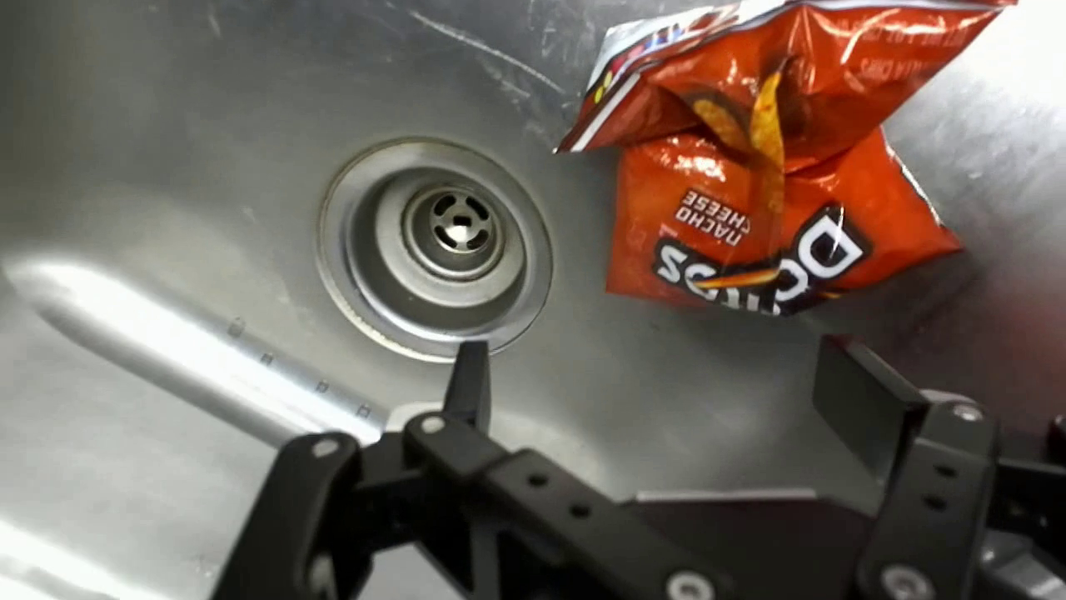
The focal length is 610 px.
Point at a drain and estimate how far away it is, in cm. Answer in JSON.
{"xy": [435, 252], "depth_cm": 33.7}
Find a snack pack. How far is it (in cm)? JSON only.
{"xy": [745, 92], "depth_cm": 16.8}
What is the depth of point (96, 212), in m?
0.287
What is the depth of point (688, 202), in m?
0.214
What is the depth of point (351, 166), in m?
0.278
